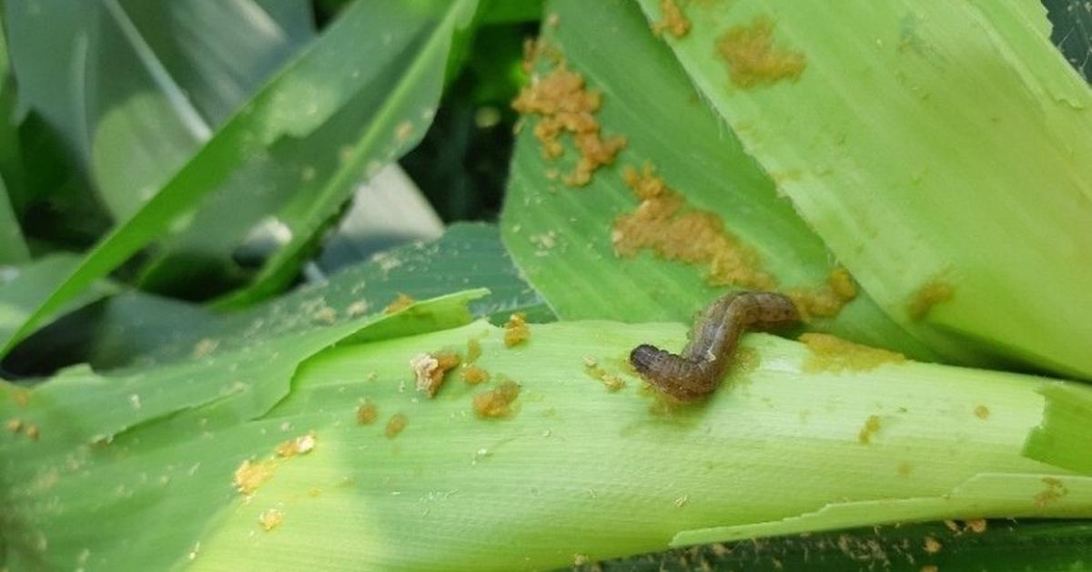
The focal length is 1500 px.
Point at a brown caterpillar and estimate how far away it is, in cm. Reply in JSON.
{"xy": [712, 342], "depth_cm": 22.2}
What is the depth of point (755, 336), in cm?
22.8
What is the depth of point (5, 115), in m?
0.32
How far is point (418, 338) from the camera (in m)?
0.24
